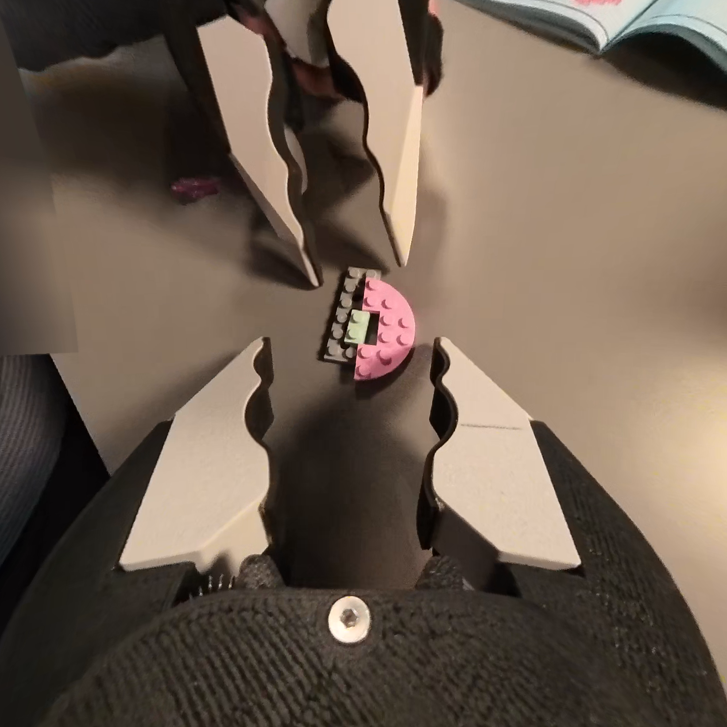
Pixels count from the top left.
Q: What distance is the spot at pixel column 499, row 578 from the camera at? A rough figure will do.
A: 6 centimetres.
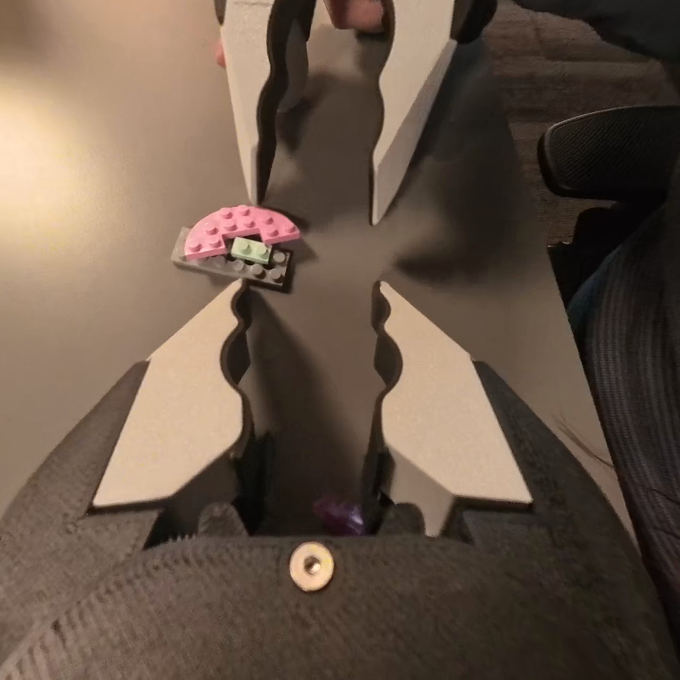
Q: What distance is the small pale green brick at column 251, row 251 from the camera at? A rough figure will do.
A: 15 centimetres.
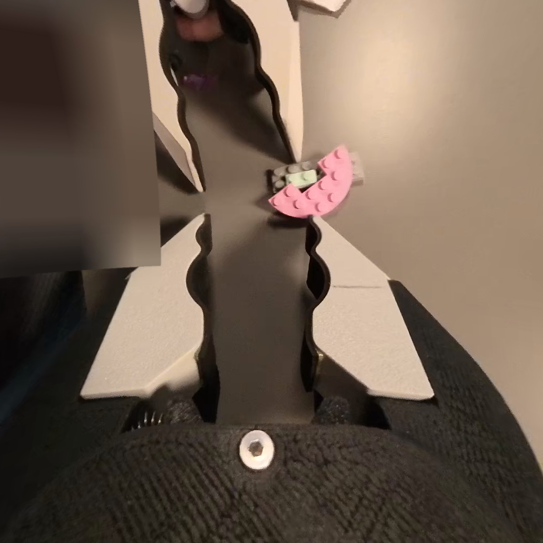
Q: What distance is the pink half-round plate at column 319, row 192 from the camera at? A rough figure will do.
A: 15 centimetres.
